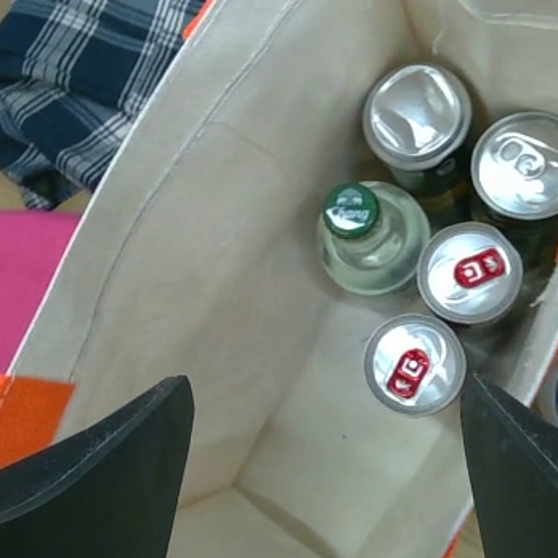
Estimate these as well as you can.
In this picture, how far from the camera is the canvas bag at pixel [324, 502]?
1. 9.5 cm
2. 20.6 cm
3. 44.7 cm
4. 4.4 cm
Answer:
3
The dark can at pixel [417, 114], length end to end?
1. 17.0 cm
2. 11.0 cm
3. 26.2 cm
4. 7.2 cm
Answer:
4
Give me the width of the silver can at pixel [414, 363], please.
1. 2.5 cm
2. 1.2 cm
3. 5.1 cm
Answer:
3
